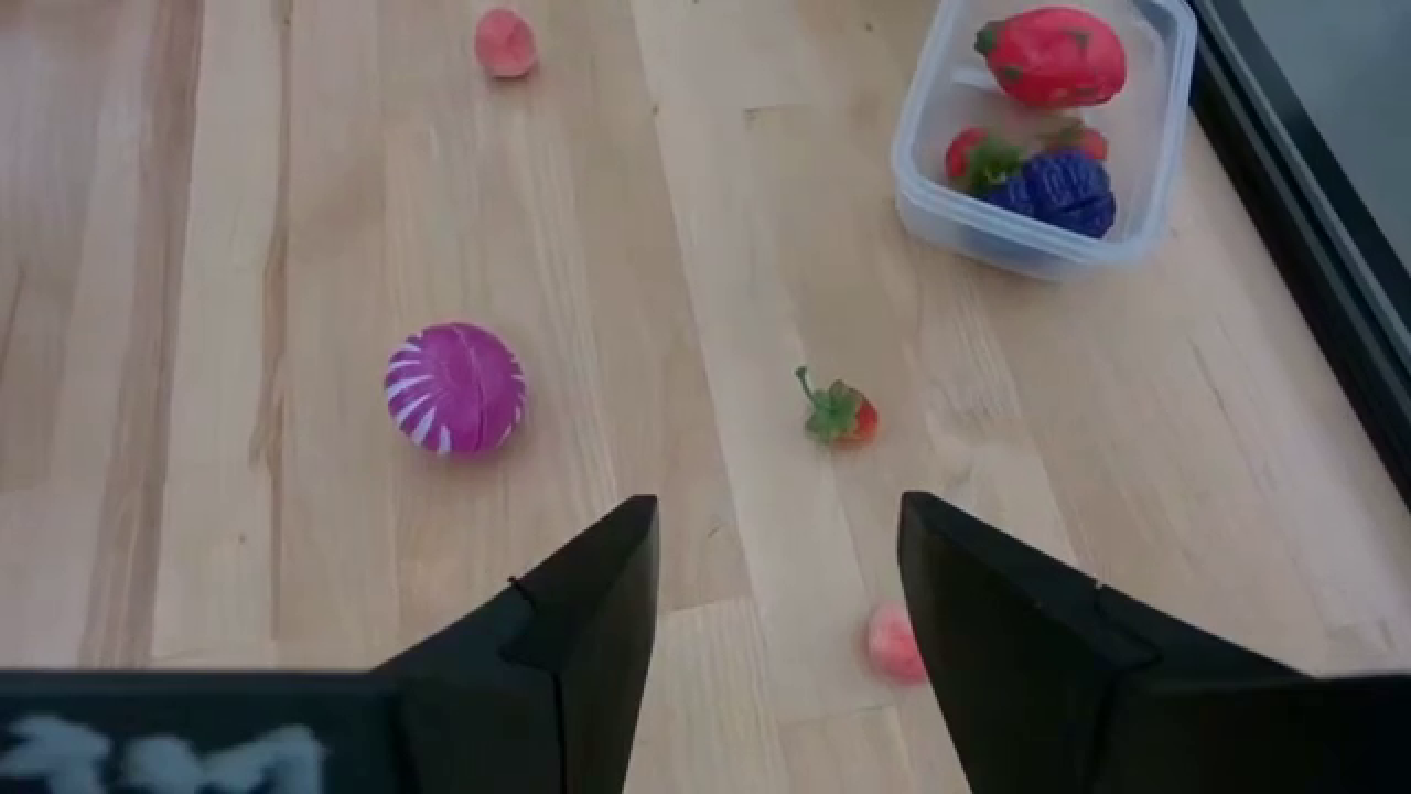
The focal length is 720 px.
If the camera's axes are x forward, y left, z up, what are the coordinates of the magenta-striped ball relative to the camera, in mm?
(276, 100, 8)
